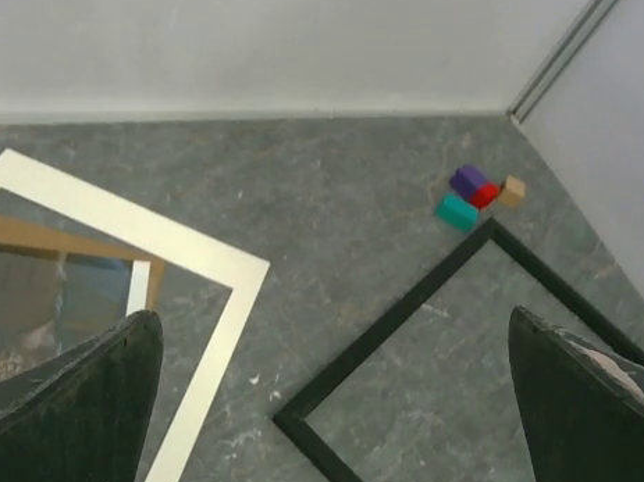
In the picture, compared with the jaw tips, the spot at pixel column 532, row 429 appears lower.
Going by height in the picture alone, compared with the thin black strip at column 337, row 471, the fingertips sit higher.
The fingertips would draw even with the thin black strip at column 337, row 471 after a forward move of 4in.
